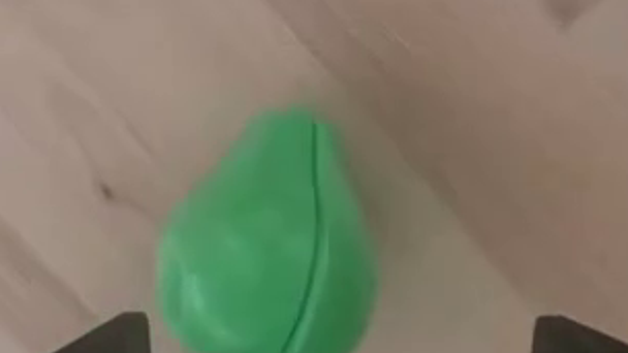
[INFO] distance from camera to the green pear-shaped plastic fruit @ (267, 271): 135 millimetres
[INFO] distance from camera to the surface at (589, 306): 169 millimetres
[INFO] distance from camera to the surface at (106, 112): 185 millimetres
[INFO] distance from camera to the surface at (534, 120): 166 millimetres
[INFO] distance from camera to the surface at (259, 318): 136 millimetres
[INFO] distance from camera to the surface at (288, 89): 176 millimetres
[INFO] true distance the surface at (288, 89) to the green pear-shaped plastic fruit @ (267, 271): 58 millimetres
